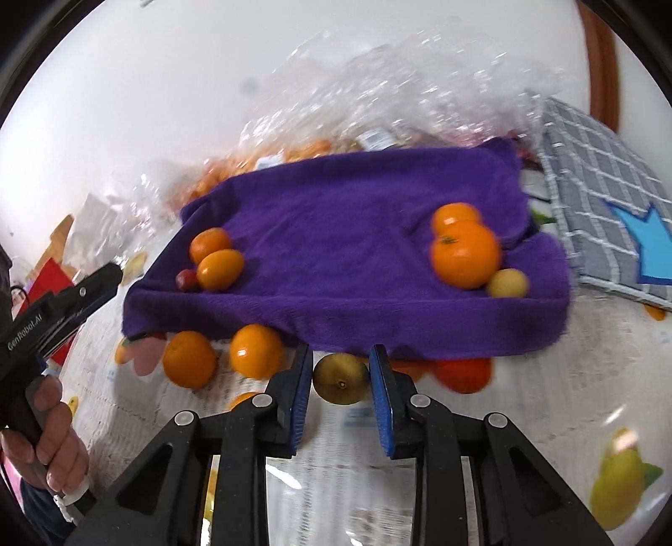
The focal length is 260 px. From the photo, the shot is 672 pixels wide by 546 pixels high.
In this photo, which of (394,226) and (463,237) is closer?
(463,237)

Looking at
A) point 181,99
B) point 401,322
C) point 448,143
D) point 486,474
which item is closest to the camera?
point 486,474

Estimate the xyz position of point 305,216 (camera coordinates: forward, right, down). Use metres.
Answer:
(0.249, -0.035, -0.068)

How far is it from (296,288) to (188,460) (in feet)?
0.479

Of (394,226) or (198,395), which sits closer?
(198,395)

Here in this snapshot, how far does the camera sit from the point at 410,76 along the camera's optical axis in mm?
254

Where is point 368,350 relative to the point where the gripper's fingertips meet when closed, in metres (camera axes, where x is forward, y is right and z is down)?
(0.008, 0.014, -0.001)

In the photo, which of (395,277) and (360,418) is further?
(395,277)

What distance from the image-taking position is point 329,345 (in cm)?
14.4

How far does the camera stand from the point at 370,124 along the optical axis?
29.0cm

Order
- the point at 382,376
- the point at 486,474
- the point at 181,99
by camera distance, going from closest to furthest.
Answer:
the point at 486,474, the point at 382,376, the point at 181,99

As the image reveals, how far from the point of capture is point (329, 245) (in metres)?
0.210

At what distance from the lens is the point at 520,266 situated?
0.142 metres

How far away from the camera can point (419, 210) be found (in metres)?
0.212

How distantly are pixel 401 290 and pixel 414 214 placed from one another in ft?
0.267

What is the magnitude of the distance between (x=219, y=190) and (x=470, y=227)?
0.288m

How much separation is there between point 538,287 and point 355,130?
0.287 m

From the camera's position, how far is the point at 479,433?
63 millimetres

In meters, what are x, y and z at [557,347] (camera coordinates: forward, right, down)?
(0.112, 0.130, 0.037)

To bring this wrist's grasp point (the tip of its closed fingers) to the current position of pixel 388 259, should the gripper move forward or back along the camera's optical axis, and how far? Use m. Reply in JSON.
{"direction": "forward", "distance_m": 0.055}

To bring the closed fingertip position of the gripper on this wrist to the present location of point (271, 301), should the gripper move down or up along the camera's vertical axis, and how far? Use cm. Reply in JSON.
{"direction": "up", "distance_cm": 2.8}

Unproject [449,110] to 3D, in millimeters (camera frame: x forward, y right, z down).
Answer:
(252, 137, -222)

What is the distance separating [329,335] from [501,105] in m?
0.305

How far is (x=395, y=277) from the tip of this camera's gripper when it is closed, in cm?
7.0

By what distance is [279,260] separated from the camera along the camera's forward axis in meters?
0.213

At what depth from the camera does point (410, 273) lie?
17.0 centimetres

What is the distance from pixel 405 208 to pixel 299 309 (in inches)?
5.61
